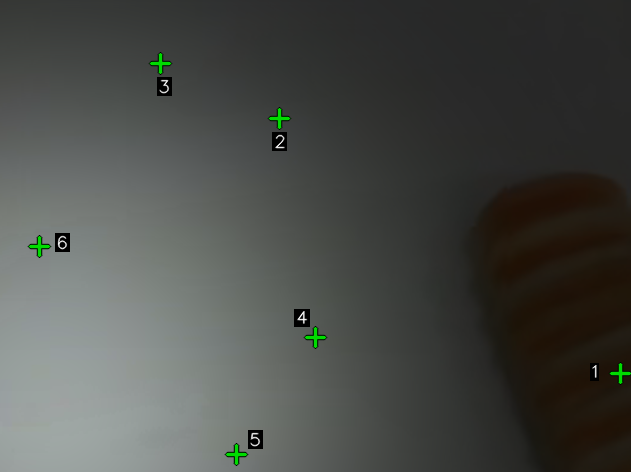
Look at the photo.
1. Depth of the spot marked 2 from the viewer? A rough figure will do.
roughly 59 cm
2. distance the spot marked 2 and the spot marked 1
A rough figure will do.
roughly 18 cm
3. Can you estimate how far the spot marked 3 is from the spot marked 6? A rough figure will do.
roughly 9 cm
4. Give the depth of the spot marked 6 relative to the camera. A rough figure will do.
roughly 56 cm
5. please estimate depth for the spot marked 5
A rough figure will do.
roughly 52 cm
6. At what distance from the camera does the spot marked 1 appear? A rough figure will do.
roughly 49 cm
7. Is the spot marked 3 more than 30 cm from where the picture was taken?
yes
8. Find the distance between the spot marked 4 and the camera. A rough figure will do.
roughly 54 cm
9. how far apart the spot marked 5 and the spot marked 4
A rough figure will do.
roughly 5 cm
